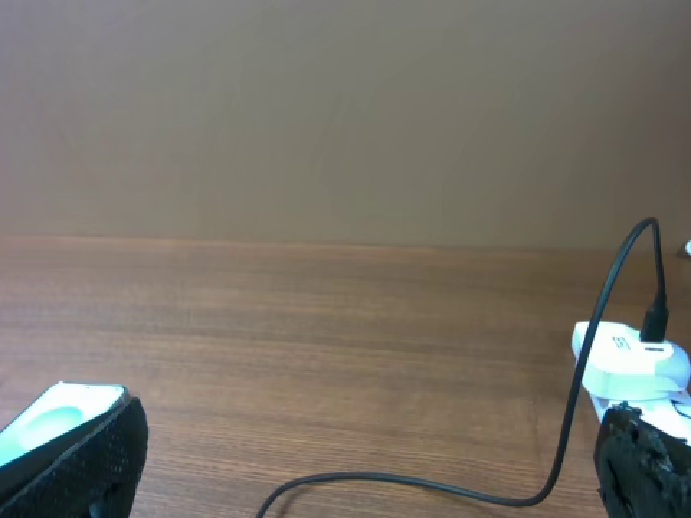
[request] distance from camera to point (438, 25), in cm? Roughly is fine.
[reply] Relative to the camera, point (438, 25) sits at a depth of 53 cm.
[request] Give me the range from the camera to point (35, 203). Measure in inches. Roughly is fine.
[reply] Point (35, 203) sits 28 in from the camera.
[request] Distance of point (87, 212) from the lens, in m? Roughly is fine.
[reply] The depth of point (87, 212) is 0.71 m.
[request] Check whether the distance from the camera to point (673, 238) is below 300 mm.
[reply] No
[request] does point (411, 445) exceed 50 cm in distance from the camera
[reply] No
